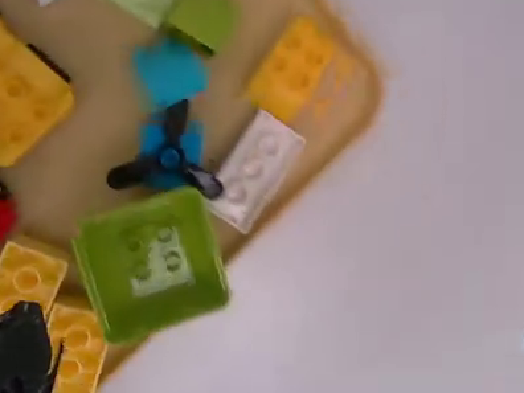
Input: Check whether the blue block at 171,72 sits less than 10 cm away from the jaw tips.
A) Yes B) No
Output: B) No
